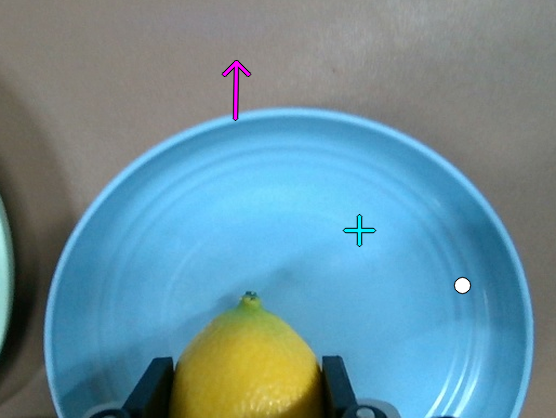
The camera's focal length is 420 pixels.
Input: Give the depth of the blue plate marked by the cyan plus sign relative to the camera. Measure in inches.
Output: 6.6
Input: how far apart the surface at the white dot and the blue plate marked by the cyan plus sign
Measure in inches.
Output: 1.9
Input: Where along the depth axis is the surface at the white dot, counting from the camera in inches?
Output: 6.7
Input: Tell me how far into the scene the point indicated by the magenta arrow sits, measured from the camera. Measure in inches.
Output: 6.7
